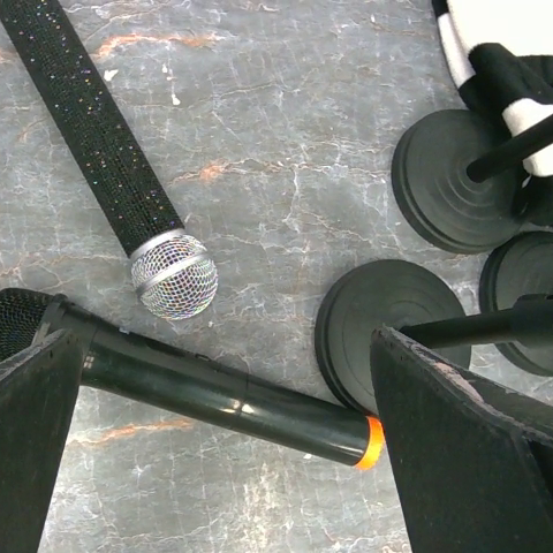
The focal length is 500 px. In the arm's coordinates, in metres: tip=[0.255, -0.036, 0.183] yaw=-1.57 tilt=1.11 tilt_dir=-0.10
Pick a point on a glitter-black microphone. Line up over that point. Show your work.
Glitter-black microphone: at (173, 267)
Where the gripper would land: (178, 362)
Offset right in the image ≈ -0.005 m
Offset up in the image ≈ 0.050 m
Image right, in the arm's axes = (cos(yaw), sin(yaw)) = (cos(-1.57), sin(-1.57)) = (0.001, -1.000)
Image up, in the arm's axes = (-sin(yaw), cos(yaw)) = (1.000, 0.001)
Move = offset right · image right + offset up · image up = -0.005 · (0.001, -1.000) + 0.050 · (1.000, 0.001) = (0.050, 0.005) m
New position = tip + move = (0.255, -0.036) + (0.050, 0.005) = (0.305, -0.031) m
Length of the move = √(0.050² + 0.005²) = 0.050 m
Lined up to begin with (within 0.02 m)? 0.050 ≥ 0.02, so no
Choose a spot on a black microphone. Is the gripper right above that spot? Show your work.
Black microphone: at (135, 368)
Where the gripper would land: (178, 362)
Offset right in the image ≈ -0.023 m
Offset up in the image ≈ -0.003 m
Image right, in the arm's axes = (cos(yaw), sin(yaw)) = (cos(-1.57), sin(-1.57)) = (0.001, -1.000)
Image up, in the arm's axes = (-sin(yaw), cos(yaw)) = (1.000, 0.001)
Move = offset right · image right + offset up · image up = -0.023 · (0.001, -1.000) + (-0.003) · (1.000, 0.001) = (-0.003, 0.023) m
New position = tip + move = (0.255, -0.036) + (-0.003, 0.023) = (0.252, -0.013) m
Length of the move = √((-0.003)² + 0.023²) = 0.023 m
Lined up (within 0.02 m)? 0.023 ≥ 0.02, so no
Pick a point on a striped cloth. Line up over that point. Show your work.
Striped cloth: at (519, 63)
Where the gripper would land: (178, 362)
Offset right in the image ≈ 0.256 m
Offset up in the image ≈ 0.225 m
Image right, in the arm's axes = (cos(yaw), sin(yaw)) = (cos(-1.57), sin(-1.57)) = (0.001, -1.000)
Image up, in the arm's axes = (-sin(yaw), cos(yaw)) = (1.000, 0.001)
Move = offset right · image right + offset up · image up = 0.256 · (0.001, -1.000) + 0.225 · (1.000, 0.001) = (0.225, -0.256) m
New position = tip + move = (0.255, -0.036) + (0.225, -0.256) = (0.480, -0.292) m
Length of the move = √(0.225² + (-0.256)²) = 0.341 m
Lined up to begin with (within 0.02 m)? 0.341 ≥ 0.02, so no
